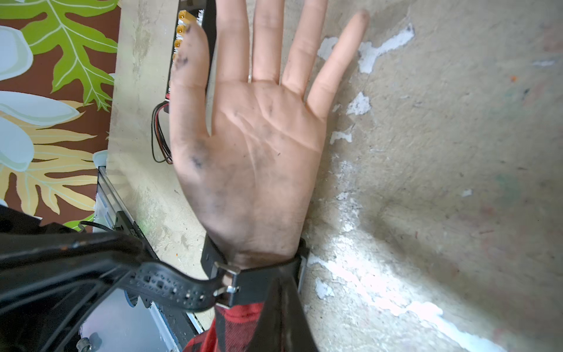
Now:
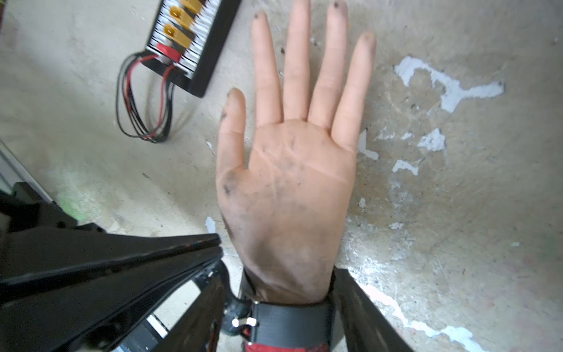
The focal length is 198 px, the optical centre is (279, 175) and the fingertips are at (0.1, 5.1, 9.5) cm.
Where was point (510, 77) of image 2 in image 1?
[417, 18]
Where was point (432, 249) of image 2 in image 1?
[379, 214]
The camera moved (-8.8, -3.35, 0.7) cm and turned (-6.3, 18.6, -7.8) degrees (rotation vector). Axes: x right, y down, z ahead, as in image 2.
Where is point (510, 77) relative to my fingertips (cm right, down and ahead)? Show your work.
Same point in image 1: (417, 18)
Lens distortion: small
Without the rotation = (417, 18) rotated by (6.3, -18.6, 7.8) degrees = (362, 26)
Parallax in x = 362 - 510 = -148 px
Pixels from centre = 362 - 279 = 83 px
Depth = (focal length * move right - pixels from centre * move ahead) / parallax = (198 * (-8.8) - 83 * 0.7) / (-148) = (-1742.4 - 58.1) / (-148) = -1800.5 / (-148) = 12.2 cm
Right of the camera: about 14.3 cm
Down from the camera: about -5.7 cm
Offset = (right, down, depth) - fingertips = (14.3, -5.7, 12.2) - (0.1, 5.1, 9.5) = (14.2, -10.8, 2.7) cm
Between the fingers? no
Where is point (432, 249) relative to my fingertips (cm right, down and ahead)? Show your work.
Same point in image 1: (379, 214)
Lens distortion: small
Without the rotation = (379, 214) rotated by (6.3, -18.6, 7.8) degrees = (303, 197)
Parallax in x = 303 - 432 = -129 px
Pixels from centre = 303 - 279 = 24 px
Depth = (focal length * move right - pixels from centre * move ahead) / parallax = (198 * (-8.8) - 24 * 0.7) / (-129) = (-1742.4 - 16.8) / (-129) = -1759.2 / (-129) = 13.6 cm
Right of the camera: about 10.5 cm
Down from the camera: about 4.8 cm
Offset = (right, down, depth) - fingertips = (10.5, 4.8, 13.6) - (0.1, 5.1, 9.5) = (10.4, -0.3, 4.1) cm
Between the fingers? no
